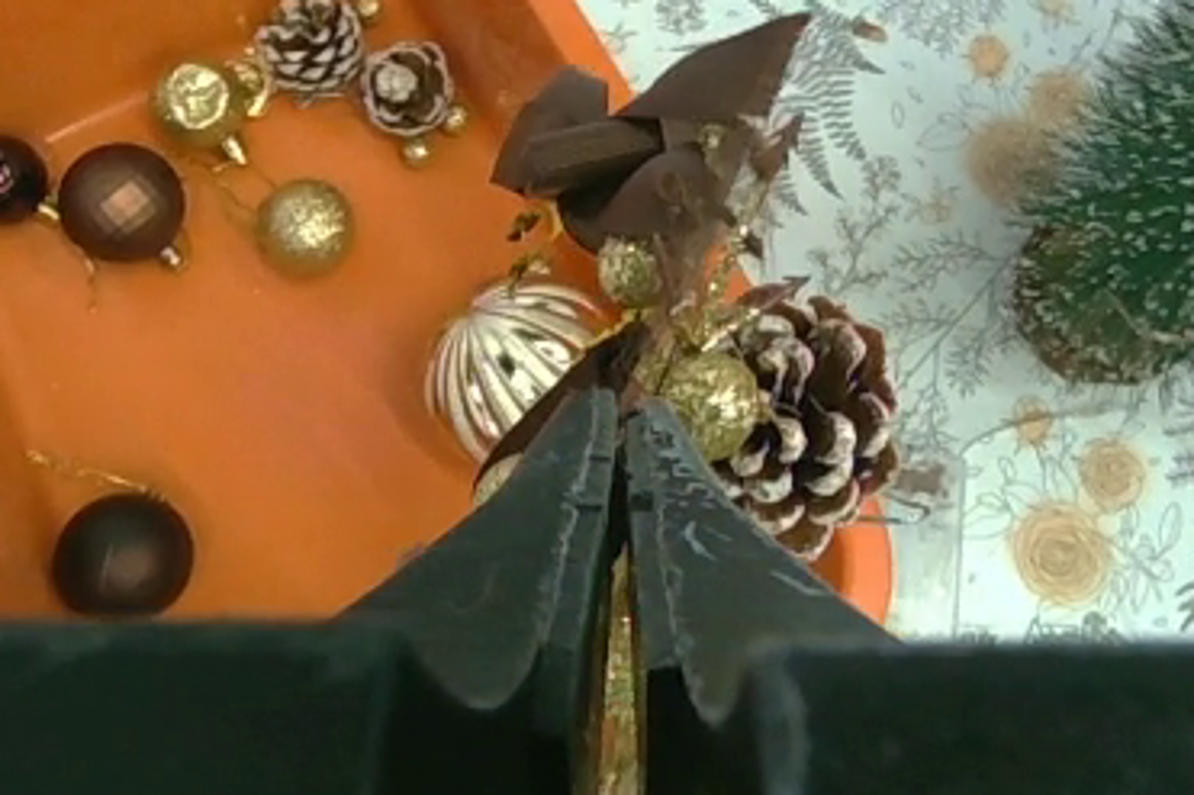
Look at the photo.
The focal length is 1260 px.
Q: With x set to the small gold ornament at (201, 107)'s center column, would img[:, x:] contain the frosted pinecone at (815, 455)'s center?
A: yes
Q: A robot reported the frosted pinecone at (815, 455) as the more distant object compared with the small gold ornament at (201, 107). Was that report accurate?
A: no
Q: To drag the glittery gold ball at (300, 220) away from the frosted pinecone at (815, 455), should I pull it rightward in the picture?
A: no
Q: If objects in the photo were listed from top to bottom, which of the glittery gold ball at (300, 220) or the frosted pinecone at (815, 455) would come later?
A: the frosted pinecone
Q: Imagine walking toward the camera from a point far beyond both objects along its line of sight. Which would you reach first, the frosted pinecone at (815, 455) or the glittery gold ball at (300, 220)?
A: the glittery gold ball
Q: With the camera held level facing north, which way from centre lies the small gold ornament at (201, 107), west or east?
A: west
